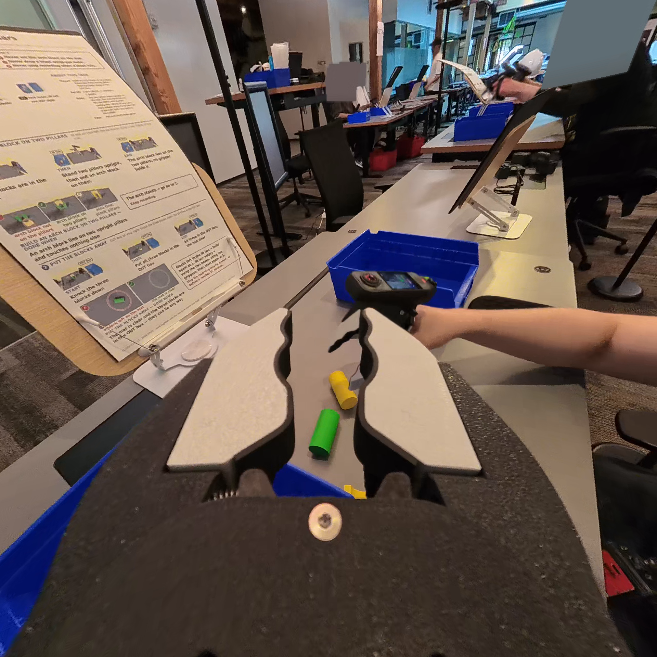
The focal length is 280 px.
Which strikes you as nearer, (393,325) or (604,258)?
(393,325)

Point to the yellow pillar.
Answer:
(342,389)

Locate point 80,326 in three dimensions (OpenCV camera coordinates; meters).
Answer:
(-0.324, -0.002, 0.361)

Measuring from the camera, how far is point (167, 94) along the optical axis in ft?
7.718

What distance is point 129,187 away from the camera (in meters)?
0.407

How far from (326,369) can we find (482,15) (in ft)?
25.446

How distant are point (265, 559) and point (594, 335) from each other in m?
0.511

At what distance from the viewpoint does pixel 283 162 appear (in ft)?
3.727

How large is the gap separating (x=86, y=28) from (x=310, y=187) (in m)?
2.978

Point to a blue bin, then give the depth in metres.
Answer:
(401,263), 0.748 metres

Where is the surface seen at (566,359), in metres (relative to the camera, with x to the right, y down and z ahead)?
(0.348, 0.045, 0.403)

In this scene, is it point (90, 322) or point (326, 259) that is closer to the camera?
point (90, 322)

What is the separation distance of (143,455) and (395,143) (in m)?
5.962

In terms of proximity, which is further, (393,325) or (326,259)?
(326,259)

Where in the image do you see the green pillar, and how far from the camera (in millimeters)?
[324,434], 395 millimeters

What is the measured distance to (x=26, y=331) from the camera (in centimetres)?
212.5

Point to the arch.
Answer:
(355, 492)

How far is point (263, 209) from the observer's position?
12.167ft

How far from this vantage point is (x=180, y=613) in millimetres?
39

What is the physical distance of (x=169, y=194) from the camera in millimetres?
447

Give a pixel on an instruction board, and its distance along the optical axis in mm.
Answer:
(106, 213), 385 mm

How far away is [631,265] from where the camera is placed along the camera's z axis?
5.079 feet
